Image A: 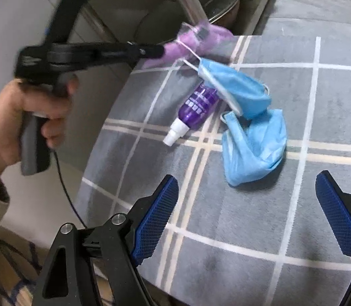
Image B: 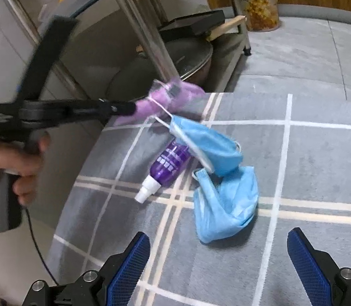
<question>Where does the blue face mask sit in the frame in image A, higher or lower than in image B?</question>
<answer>higher</answer>
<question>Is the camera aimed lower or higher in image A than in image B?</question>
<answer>lower</answer>
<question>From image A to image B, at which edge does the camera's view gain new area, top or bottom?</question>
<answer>top</answer>
